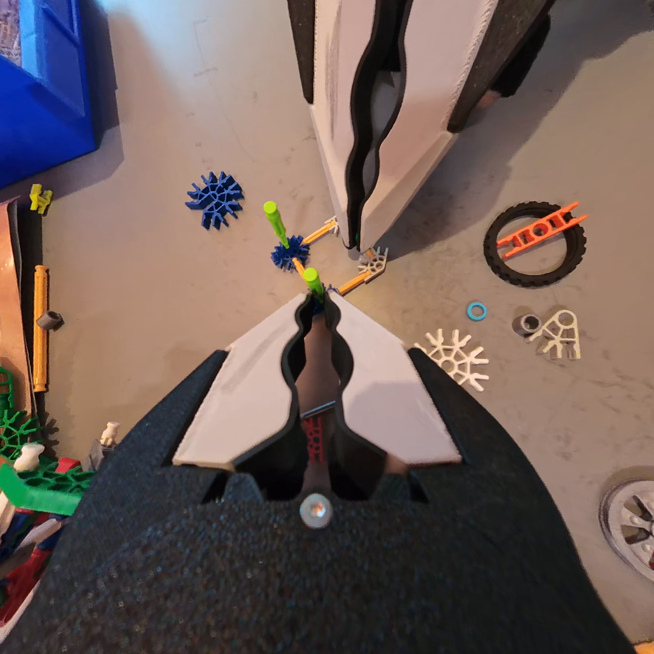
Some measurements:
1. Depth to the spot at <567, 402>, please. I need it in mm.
140 mm
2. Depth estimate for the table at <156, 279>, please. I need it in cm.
18.7 cm
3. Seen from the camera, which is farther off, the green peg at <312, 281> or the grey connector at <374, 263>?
The grey connector
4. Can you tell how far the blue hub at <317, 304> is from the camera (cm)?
13.0 cm
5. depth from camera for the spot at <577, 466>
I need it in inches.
5.3 in
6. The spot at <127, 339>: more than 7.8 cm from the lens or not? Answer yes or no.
Yes
